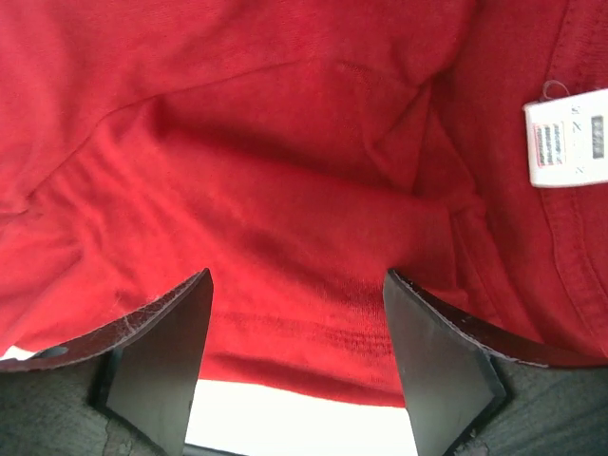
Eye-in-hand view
Side of the white label the gripper is on (as seen in the image): left
If the cloth @ (285, 171) were picked up and set down at the white label, it would have traveled across the image to the right.
